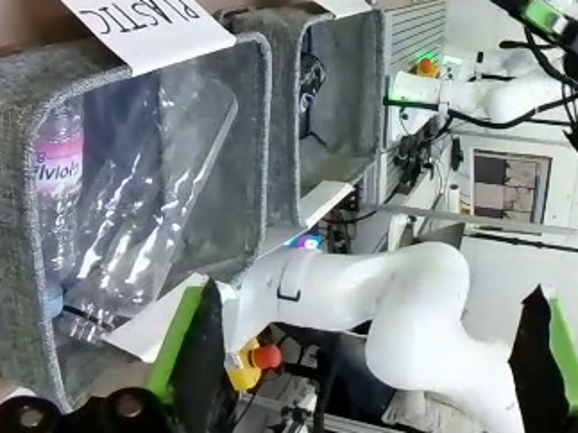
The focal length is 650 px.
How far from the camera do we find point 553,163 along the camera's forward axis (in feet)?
9.44

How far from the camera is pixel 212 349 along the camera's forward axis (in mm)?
141

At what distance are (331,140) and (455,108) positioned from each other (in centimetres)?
99.6

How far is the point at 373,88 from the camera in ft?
2.84

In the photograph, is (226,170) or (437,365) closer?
(226,170)

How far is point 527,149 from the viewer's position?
2.68m

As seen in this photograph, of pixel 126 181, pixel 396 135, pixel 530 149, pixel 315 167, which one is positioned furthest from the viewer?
pixel 530 149

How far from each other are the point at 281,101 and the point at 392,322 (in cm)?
32.9

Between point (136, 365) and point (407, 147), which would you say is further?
point (407, 147)

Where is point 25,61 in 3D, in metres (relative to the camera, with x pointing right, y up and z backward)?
(-0.164, 0.093, -0.371)

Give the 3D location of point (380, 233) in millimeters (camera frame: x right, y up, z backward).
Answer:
(295, -57, -2090)

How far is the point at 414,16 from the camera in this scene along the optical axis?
2.04 meters

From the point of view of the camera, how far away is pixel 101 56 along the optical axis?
1.277ft

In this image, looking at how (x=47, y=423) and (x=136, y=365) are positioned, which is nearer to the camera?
(x=47, y=423)

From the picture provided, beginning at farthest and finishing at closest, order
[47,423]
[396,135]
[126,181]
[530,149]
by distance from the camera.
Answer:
1. [530,149]
2. [396,135]
3. [126,181]
4. [47,423]

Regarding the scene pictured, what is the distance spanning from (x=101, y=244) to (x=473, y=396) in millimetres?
515

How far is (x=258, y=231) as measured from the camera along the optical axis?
612mm

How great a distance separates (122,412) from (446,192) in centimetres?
259.6

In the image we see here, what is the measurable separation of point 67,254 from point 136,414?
351 mm

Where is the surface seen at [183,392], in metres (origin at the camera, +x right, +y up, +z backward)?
(-0.021, -0.035, -0.124)

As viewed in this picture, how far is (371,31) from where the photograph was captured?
832 mm

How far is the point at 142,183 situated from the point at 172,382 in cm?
46.3

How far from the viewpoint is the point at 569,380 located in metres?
0.11
